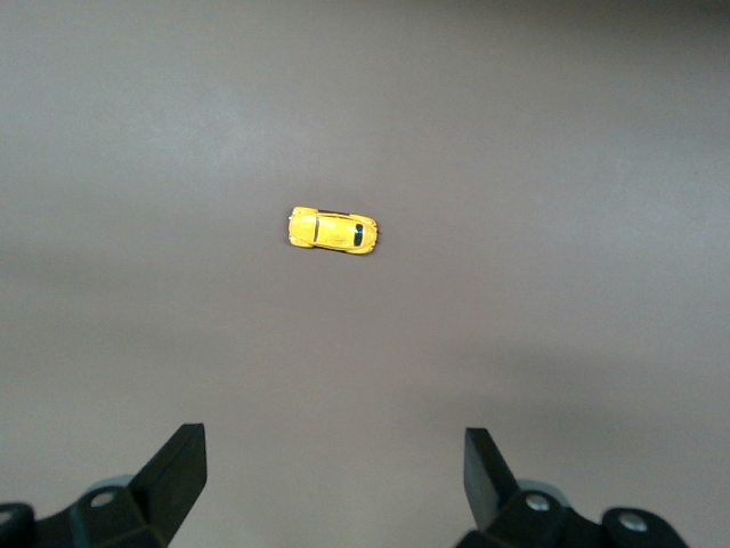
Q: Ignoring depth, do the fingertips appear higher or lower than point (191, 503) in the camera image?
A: Higher
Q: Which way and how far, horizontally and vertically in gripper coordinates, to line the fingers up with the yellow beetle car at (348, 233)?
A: Left by 0.9 centimeters, then up by 6.8 centimeters
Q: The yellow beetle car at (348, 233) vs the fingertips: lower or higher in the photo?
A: Higher
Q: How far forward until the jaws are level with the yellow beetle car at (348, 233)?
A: About 36.5 centimeters
